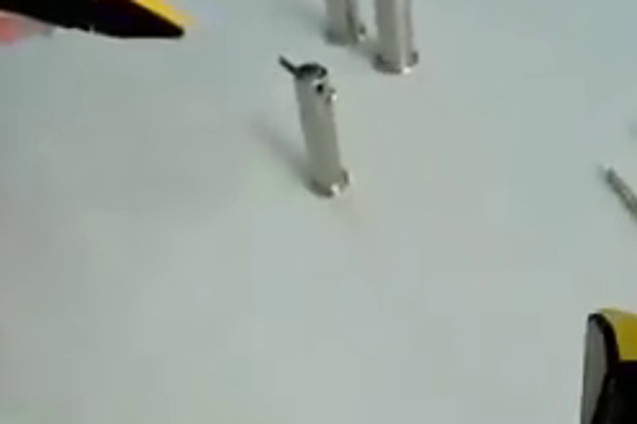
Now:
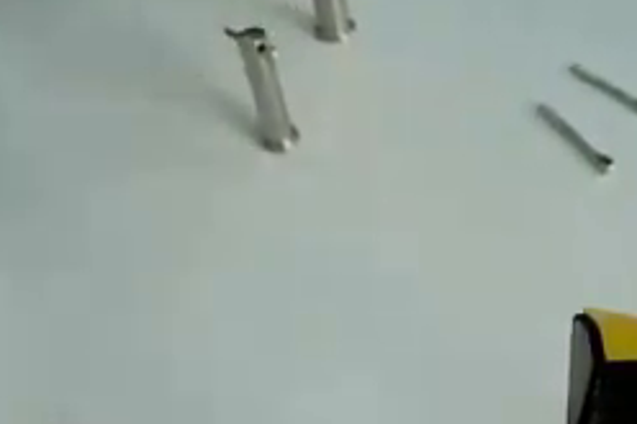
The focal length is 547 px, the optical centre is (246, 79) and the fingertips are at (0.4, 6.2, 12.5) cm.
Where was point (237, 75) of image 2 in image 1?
[290, 111]
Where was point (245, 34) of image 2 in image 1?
[303, 70]
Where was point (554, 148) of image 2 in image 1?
[620, 222]
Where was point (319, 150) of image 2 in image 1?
[371, 197]
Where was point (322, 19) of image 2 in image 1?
[385, 49]
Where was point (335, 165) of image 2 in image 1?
[387, 216]
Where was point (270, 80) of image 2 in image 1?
[326, 122]
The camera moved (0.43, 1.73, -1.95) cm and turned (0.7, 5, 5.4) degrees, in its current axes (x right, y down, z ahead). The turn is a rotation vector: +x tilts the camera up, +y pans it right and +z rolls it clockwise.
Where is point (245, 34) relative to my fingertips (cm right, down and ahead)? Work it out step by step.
Match in image 1: (303, 70)
Lens distortion: small
With the camera's turn undone = (303, 70) rotated by (-0.7, -5, -5.4) degrees = (254, 74)
Disparity in y = 74 − 34 = 40 px
Pixels from centre = 74 − 79 = -5 px
Depth = (focal length × move down − pixels from centre × move ahead) ÷ disparity = (547 × 1.73 − (-5) × (-1.95)) ÷ 40 = (946.31 − 9.75) ÷ 40 = 936.56 ÷ 40 = 23.4 cm
Right of the camera = (x − centre x) × depth ÷ focal length = (245 − 246) × 23.4 ÷ 547 = 0.0 cm
Down from the camera = (y − centre y) × depth ÷ focal length = (34 − 79) × 23.4 ÷ 547 = -1.9 cm
Offset = (right, down, depth) − fingertips = (0.0, -1.9, 23.4) − (0.4, 6.2, 12.5) = (-0.4, -8.1, 10.9) cm
If I closed now, would that point be between the fingertips? no
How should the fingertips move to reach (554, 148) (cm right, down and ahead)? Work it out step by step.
Match in image 1: (620, 222)
Lens distortion: too large to triangulate
Depth by eye ≈ 21.9 cm
Right of the camera ≈ 14.0 cm
Down from the camera ≈ 3.1 cm
Offset = (right, down, depth) − fingertips = (14.0, 3.1, 21.9) − (0.4, 6.2, 12.5) = (13.6, -3.1, 9.4) cm
If I closed now, would that point be between the fingertips? no
